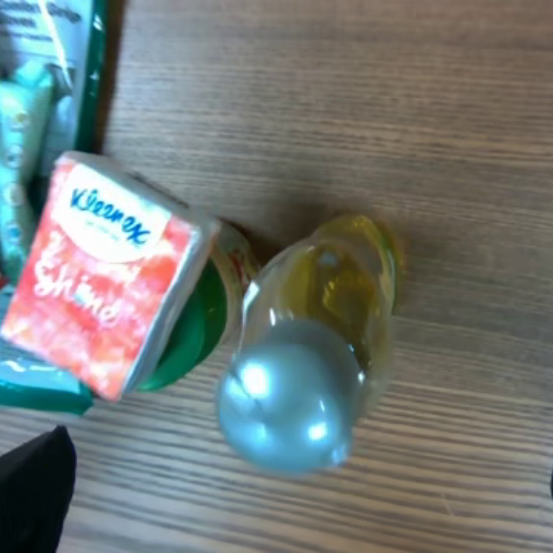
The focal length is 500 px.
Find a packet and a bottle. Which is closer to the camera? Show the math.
Packet: at (122, 246), depth ≈ 16.5 cm
Bottle: at (306, 377), depth ≈ 10.4 cm
Compare the depths: 10.4 < 16.5
Closer to the camera: bottle
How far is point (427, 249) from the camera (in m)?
0.255
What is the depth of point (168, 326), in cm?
18.3
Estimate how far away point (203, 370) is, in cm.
29.3
